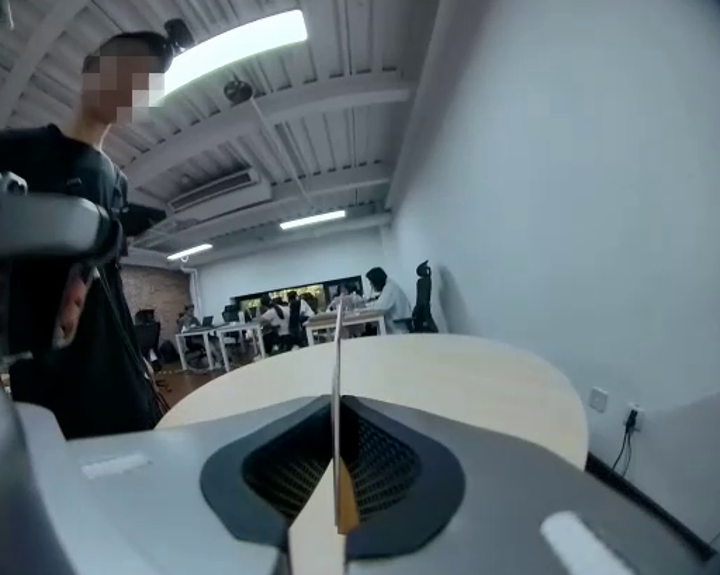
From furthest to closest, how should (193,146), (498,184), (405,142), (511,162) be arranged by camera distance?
(405,142)
(193,146)
(498,184)
(511,162)

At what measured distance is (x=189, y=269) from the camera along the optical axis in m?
4.122

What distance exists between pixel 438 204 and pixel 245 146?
7.637 ft

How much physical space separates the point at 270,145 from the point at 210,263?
3432 millimetres

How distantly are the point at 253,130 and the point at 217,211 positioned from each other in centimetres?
184.3

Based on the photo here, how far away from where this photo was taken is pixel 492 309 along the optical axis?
1.448 m

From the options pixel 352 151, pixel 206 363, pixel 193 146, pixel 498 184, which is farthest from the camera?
pixel 206 363

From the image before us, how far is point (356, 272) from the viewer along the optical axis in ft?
14.707

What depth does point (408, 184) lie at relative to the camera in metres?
2.762

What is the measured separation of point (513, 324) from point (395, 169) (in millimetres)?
2511

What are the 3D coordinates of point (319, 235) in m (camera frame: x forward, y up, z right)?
(4.349, 1.100, -0.835)

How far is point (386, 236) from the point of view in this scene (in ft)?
14.454

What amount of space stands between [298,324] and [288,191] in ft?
7.156

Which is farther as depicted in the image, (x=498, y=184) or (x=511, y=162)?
(x=498, y=184)

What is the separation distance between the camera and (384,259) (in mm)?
4516

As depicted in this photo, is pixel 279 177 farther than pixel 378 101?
Yes

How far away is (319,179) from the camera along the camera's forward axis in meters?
3.129

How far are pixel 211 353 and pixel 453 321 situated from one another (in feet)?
12.860

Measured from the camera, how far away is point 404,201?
3.162 m

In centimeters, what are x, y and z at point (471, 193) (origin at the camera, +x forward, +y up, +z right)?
(141.5, 69.3, 82.7)

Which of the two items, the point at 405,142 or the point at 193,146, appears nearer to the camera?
the point at 193,146

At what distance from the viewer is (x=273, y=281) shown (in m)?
4.398

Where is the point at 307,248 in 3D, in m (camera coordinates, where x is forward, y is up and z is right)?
(4.435, 0.853, -1.127)
